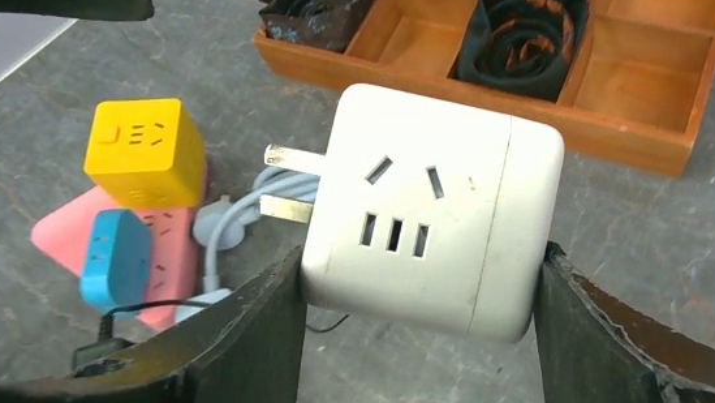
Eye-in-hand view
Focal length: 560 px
Looking at the white plug at (436, 170) and the yellow cube at (145, 150), which would be longer if you measured them in real life?
=> The yellow cube.
Horizontal position check: is the white plug at (436, 170) right or left of the yellow cube at (145, 150) in the image?
=> Right.
Horizontal position check: is the white plug at (436, 170) right or left of the blue plug at (119, 253) in the image?
=> Right.
If the robot picked up the blue plug at (119, 253), which way would it have to carry it in the image to reach the yellow cube at (145, 150), down or up?
=> Up.
If you start at the white plug at (436, 170) and move toward the blue plug at (119, 253) in the picture, do you go down or up?
=> Down.
Moving the yellow cube at (145, 150) so it sits at the white plug at (436, 170): farther from the camera, or closer to the camera?
=> Closer.
Toward the blue plug at (119, 253): does the white plug at (436, 170) go closer to the camera or farther from the camera?
=> Farther.
